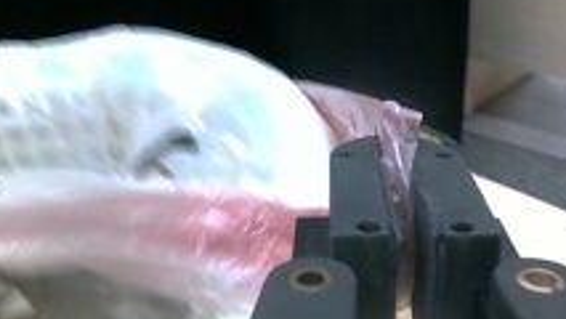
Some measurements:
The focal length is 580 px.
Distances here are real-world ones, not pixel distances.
line length point column 365, row 152 to point column 500, row 78 = 208.1 cm.
point column 554, row 168 z distance from camera = 162.2 cm.
nearer to lens (point column 184, row 224 / point column 365, row 152) = Point column 365, row 152.
distance from camera to point column 189, row 269 = 14.7 cm.
point column 500, row 78 camera range = 203.5 cm.
camera range to point column 184, row 6 = 147.6 cm.
